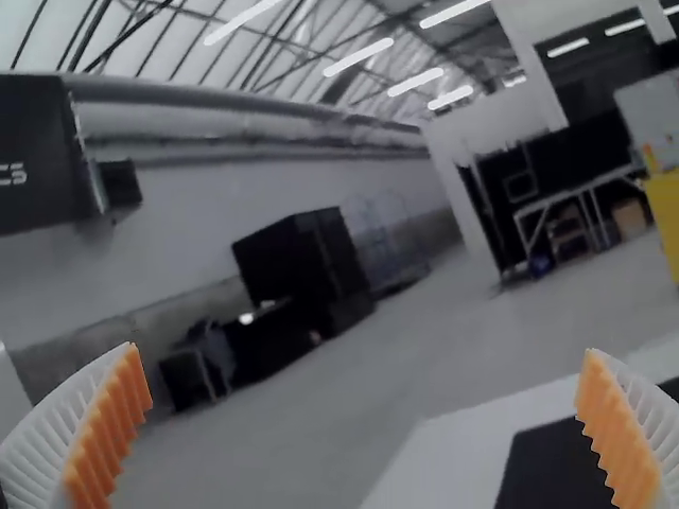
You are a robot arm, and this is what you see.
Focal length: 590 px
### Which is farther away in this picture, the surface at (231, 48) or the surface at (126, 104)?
surface at (231, 48)

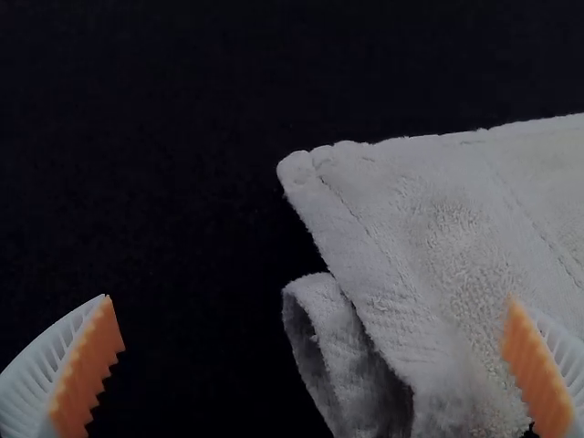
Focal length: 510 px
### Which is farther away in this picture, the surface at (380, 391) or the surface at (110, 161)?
surface at (110, 161)

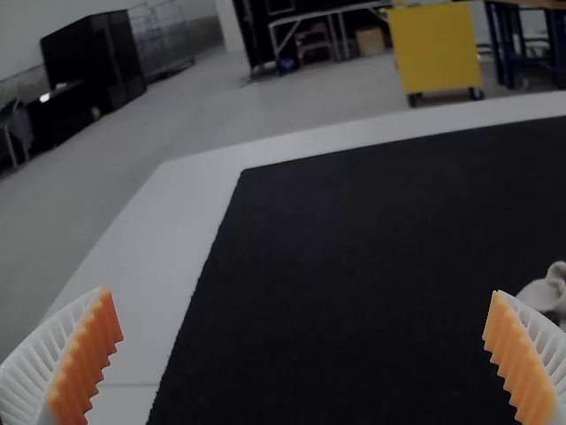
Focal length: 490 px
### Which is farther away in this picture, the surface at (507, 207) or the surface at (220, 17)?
surface at (220, 17)

